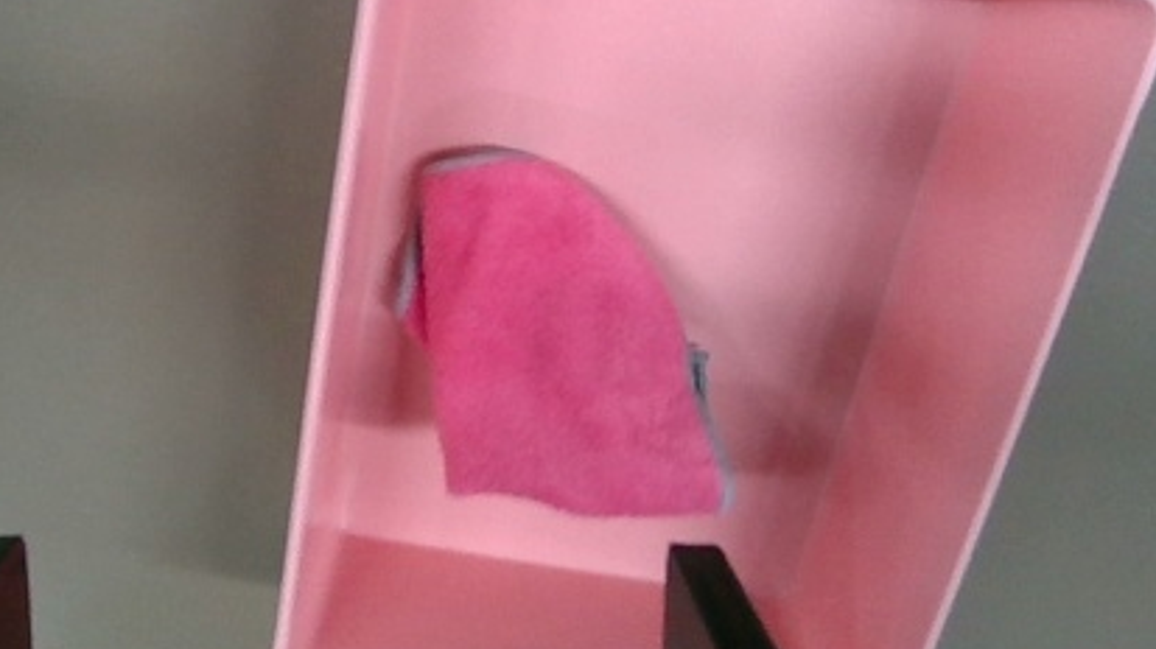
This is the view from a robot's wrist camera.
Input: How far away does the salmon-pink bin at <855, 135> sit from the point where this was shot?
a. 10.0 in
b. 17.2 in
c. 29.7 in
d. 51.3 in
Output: b. 17.2 in
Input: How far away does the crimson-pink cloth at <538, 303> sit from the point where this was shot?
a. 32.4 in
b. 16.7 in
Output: b. 16.7 in
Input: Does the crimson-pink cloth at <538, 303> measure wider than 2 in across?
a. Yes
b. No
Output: a. Yes
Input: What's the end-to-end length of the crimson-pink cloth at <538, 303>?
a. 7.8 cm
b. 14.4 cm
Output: b. 14.4 cm
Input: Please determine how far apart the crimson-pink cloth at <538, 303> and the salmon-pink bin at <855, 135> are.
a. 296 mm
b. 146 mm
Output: b. 146 mm
